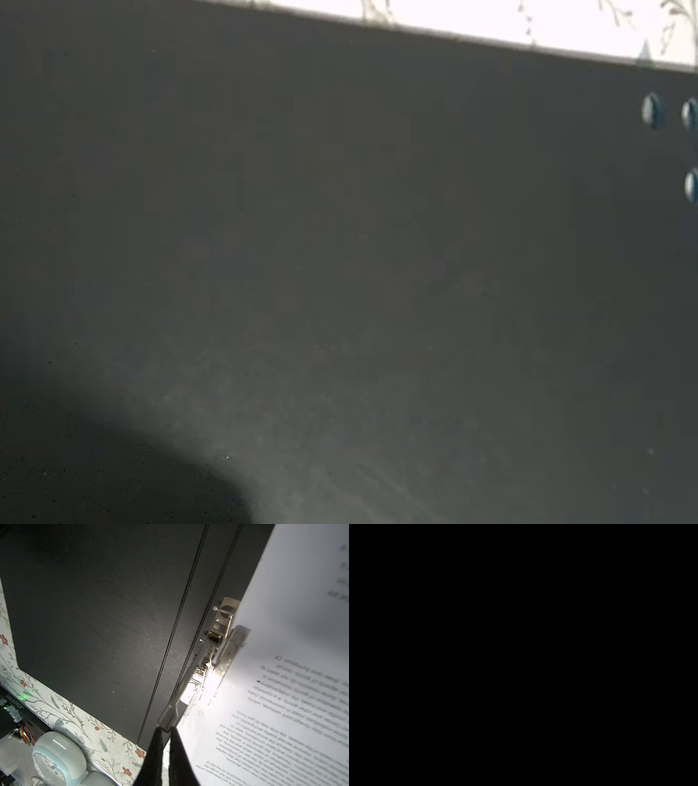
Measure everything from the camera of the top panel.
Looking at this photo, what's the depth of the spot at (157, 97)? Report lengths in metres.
Somewhere near 0.090 m.
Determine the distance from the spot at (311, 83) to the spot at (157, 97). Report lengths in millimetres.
Close to 25 mm.
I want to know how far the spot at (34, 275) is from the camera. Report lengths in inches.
It's about 3.2 in away.
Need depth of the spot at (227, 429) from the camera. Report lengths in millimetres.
98 mm from the camera.
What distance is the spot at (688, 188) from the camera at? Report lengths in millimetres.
Close to 168 mm.
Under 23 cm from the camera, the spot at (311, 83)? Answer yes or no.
Yes.
